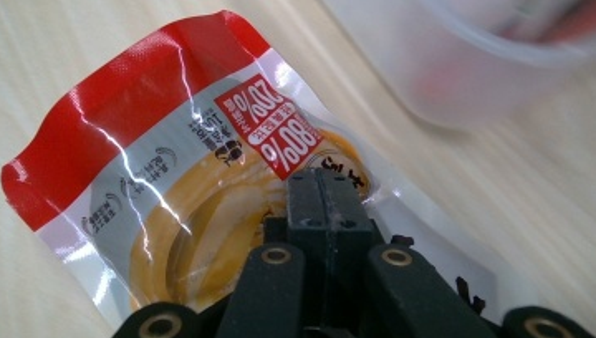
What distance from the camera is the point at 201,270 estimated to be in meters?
0.086

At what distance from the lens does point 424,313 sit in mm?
55

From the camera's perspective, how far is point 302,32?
138 mm

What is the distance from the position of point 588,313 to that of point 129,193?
0.137 metres

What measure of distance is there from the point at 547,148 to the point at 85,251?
15.1 centimetres

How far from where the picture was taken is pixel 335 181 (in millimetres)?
92

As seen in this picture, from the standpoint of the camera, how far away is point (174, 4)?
0.143 m

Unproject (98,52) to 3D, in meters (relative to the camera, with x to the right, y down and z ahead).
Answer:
(-0.078, -0.045, 0.136)

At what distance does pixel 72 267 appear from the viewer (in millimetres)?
107

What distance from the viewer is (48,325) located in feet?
0.336

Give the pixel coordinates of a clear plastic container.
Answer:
(459,45)

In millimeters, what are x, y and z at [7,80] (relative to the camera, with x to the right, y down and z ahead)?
(-111, -34, 131)

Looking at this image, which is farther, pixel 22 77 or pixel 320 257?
pixel 22 77

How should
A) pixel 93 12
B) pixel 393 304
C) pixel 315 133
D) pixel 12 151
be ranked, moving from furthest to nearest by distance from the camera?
pixel 93 12, pixel 12 151, pixel 315 133, pixel 393 304

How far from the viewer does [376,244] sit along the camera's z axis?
0.259 ft

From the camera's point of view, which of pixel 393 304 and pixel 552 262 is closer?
pixel 393 304

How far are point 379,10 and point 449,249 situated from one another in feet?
0.238

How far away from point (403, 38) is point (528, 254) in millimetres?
74
